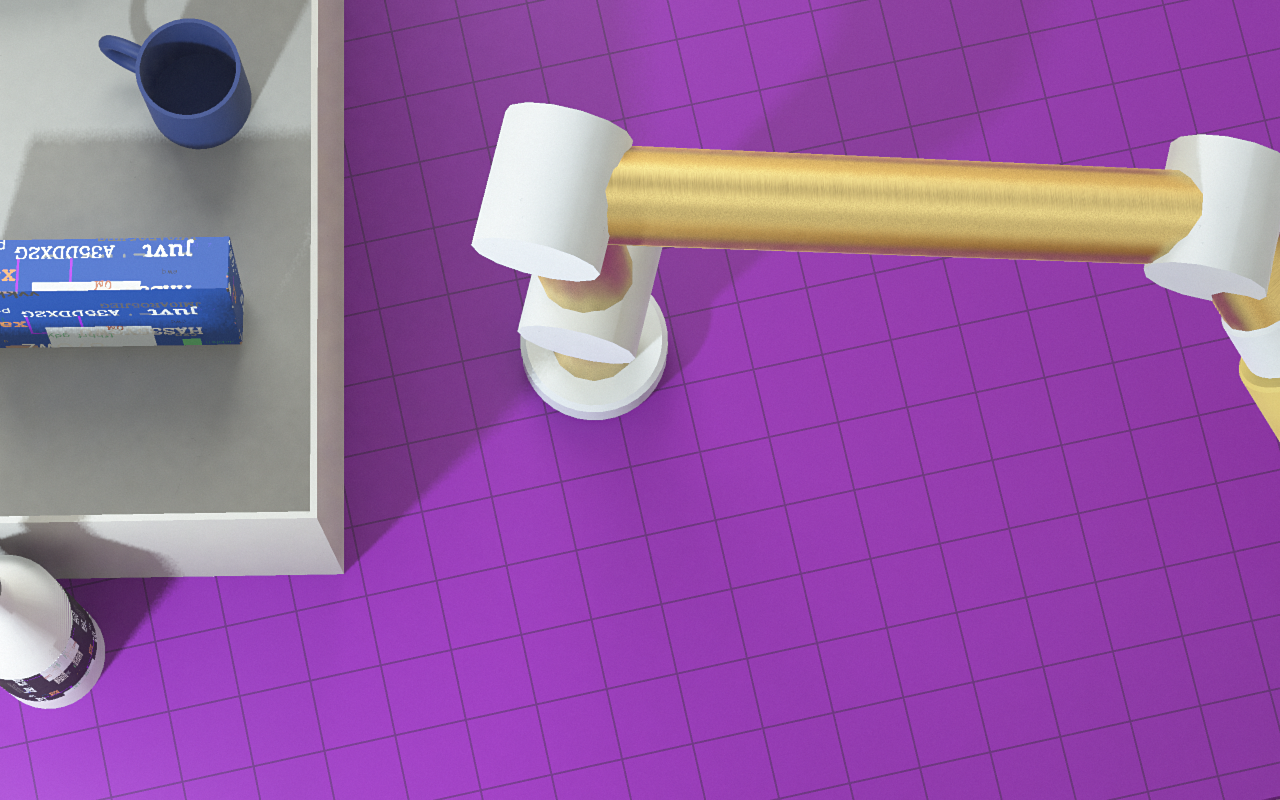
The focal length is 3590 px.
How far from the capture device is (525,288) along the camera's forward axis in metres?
2.536

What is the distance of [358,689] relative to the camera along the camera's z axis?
247.6cm

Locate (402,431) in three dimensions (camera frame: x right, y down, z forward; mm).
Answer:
(-166, 22, 2514)

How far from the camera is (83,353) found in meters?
2.522

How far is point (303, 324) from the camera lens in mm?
2527

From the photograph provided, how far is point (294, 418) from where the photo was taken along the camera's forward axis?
98.94 inches

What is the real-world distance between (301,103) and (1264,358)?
0.718 meters

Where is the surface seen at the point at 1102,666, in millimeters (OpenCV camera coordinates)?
(319, 184, 2481)

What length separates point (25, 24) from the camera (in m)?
2.573

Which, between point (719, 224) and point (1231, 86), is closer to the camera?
point (719, 224)

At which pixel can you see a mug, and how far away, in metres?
(188, 81), 2.560 metres

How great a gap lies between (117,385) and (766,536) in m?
0.466

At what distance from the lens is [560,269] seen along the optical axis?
213.9 centimetres

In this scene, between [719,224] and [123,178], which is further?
[123,178]

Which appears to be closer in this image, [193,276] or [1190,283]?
[1190,283]

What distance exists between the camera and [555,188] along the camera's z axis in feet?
6.889

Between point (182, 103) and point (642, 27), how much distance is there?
0.333m

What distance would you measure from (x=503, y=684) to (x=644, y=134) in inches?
15.98
